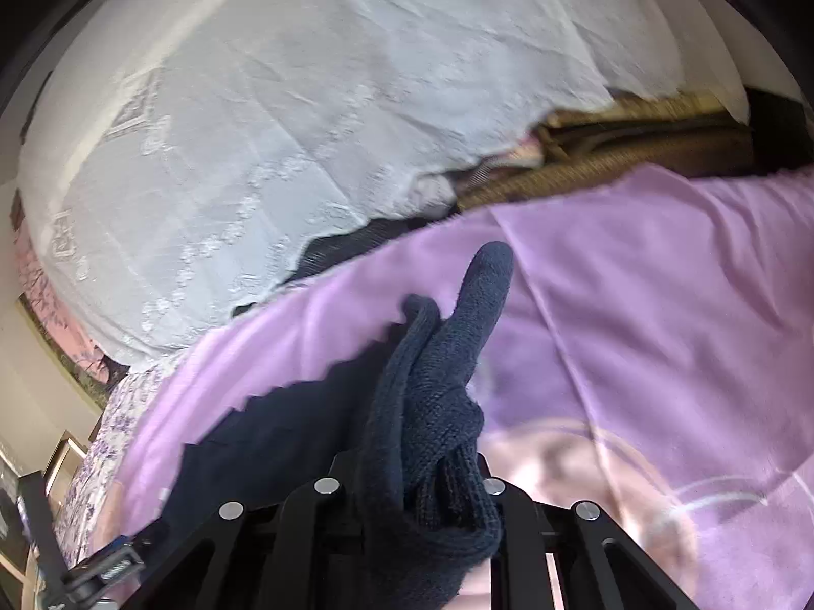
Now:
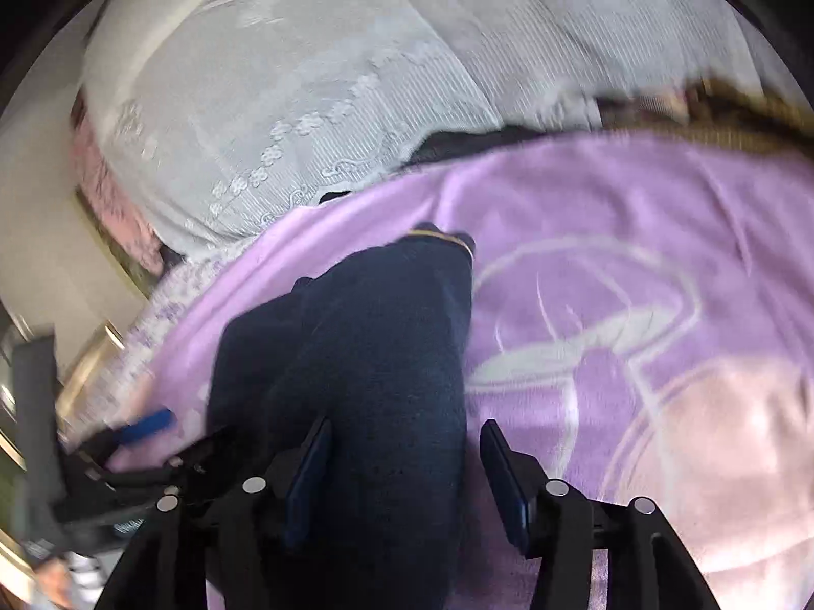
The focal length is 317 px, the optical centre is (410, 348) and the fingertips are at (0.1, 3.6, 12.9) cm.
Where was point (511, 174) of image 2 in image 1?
[358, 288]
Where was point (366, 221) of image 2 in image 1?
[257, 347]
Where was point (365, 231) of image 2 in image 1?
[258, 357]
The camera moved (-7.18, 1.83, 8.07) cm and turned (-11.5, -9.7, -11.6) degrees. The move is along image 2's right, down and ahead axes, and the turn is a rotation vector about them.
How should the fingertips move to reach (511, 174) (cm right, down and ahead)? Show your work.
In image 1: (358, 288)
Lens distortion: too large to triangulate
Depth ≈ 24.6 cm
Right of the camera ≈ 9.2 cm
Down from the camera ≈ -15.8 cm
Offset = (right, down, depth) − fingertips = (9.2, -15.8, 24.6) − (0.1, 3.6, 12.9) = (9.1, -19.4, 11.7) cm
Between the fingers? no
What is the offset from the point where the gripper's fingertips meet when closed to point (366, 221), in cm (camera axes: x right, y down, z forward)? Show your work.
In image 1: (257, 347)
Lens distortion: too large to triangulate
Depth ≈ 29.9 cm
Right of the camera ≈ -4.4 cm
Down from the camera ≈ -12.8 cm
Offset = (right, down, depth) − fingertips = (-4.4, -12.8, 29.9) − (0.1, 3.6, 12.9) = (-4.5, -16.4, 17.0) cm
Between the fingers? no
